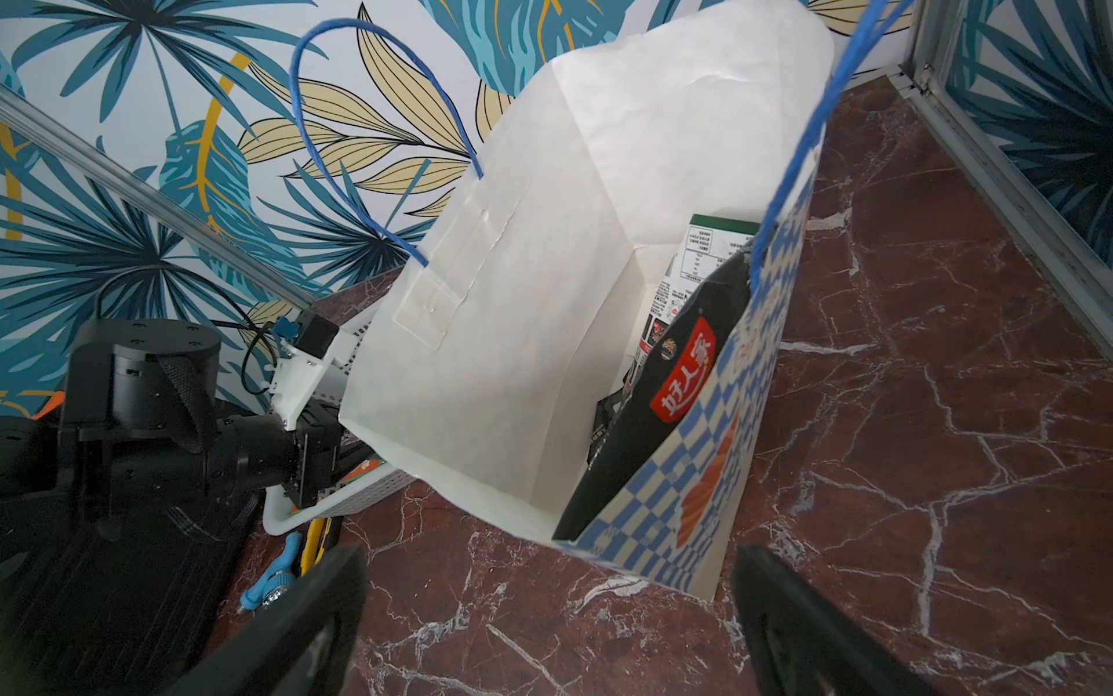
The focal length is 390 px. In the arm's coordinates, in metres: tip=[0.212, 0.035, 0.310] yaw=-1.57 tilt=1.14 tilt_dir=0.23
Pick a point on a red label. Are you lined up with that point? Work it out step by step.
Red label: at (662, 409)
Where the gripper would land, going straight down: (715, 622)
Offset right in the image ≈ 0.024 m, after correcting for the viewing angle (in raw pixels, the point is left of the landing spot)
Offset up in the image ≈ 0.061 m
Image right, in the arm's axes = (cos(yaw), sin(yaw)) = (cos(-1.57), sin(-1.57)) = (0.001, -1.000)
Image up, in the arm's axes = (-sin(yaw), cos(yaw)) = (1.000, 0.001)
Move = offset right · image right + offset up · image up = 0.024 · (0.001, -1.000) + 0.061 · (1.000, 0.001) = (0.061, -0.024) m
New position = tip + move = (0.212, 0.035) + (0.061, -0.024) = (0.273, 0.011) m
Length of the move = √(0.061² + (-0.024)²) = 0.066 m
Lined up (within 0.02 m)? 0.066 ≥ 0.02, so no
